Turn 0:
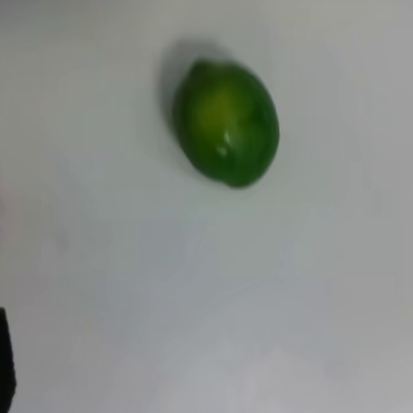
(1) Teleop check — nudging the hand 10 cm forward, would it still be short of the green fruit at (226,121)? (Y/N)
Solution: Y
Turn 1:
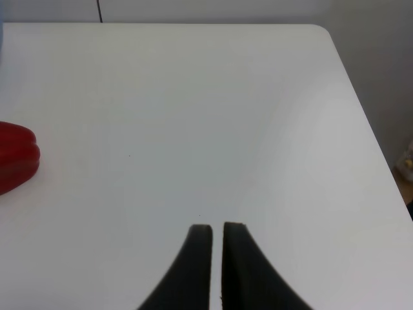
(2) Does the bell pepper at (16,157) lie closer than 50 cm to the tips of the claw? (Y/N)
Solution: Y
